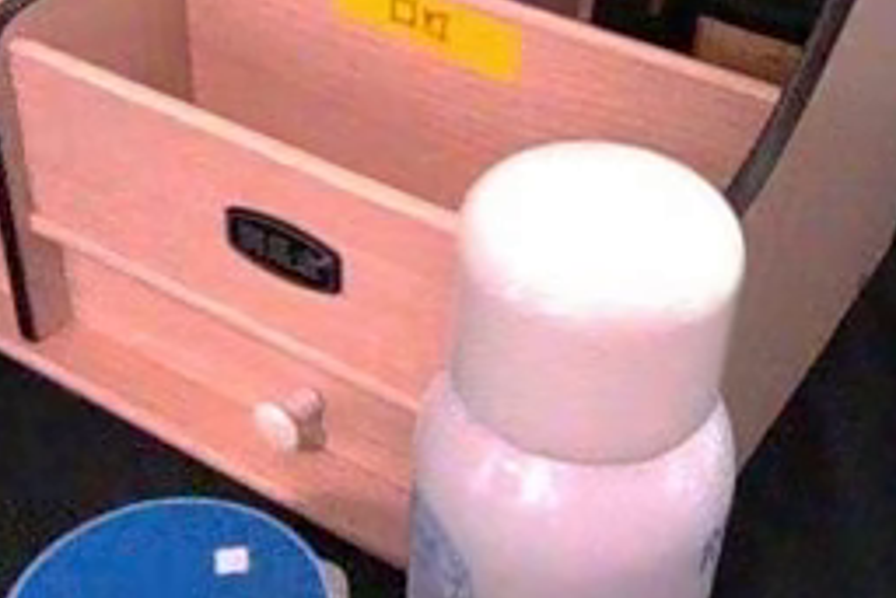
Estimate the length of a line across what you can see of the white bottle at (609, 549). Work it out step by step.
Actual size: about 4.0 cm
Edges: (415, 539), (715, 555)
Size in pixels = sqrt((715 - 415)^2 + (555 - 539)^2) = 300 px
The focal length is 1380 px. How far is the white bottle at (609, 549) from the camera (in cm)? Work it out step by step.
Depth = focal length * actual size / size in pixels = 1380 * 4.0 / 300 = 18.4 cm
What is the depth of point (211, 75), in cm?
35.7
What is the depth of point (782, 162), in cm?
26.4
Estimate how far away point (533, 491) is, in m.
0.170
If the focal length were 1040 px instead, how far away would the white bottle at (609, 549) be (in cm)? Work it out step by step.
Depth = focal length * actual size / size in pixels = 1040 * 4.0 / 300 = 13.9 cm
